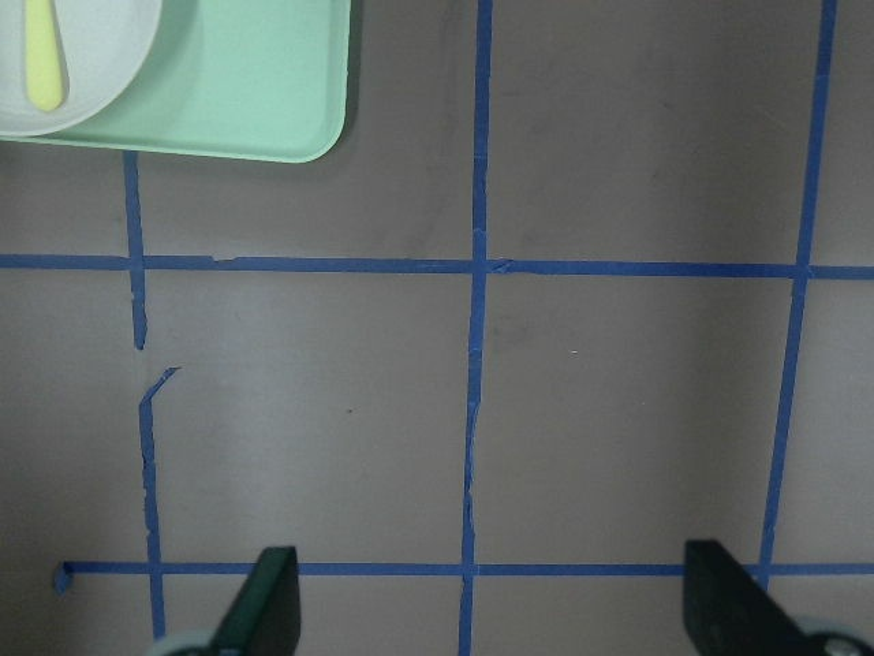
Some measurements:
What's the vertical direction in the image for the gripper to approach the plate at pixel 107,34?
Up.
left or right: which way must the plate at pixel 107,34 shift to be centred horizontally in the frame?
Right.
How should the plate at pixel 107,34 be displaced, using the camera's left/right, up/down and forward/back directions, so that it sits where the spoon at pixel 44,74 is? In mm, please.
Left by 42 millimeters, down by 26 millimeters and forward by 1 millimeter.
